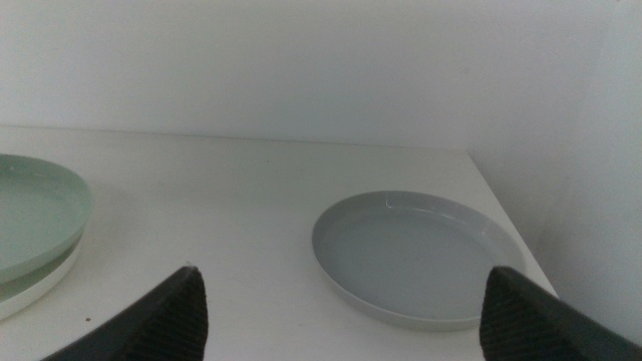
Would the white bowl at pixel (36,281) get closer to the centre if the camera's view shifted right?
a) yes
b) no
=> b)
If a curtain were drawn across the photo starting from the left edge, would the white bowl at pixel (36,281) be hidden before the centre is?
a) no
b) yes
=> b)
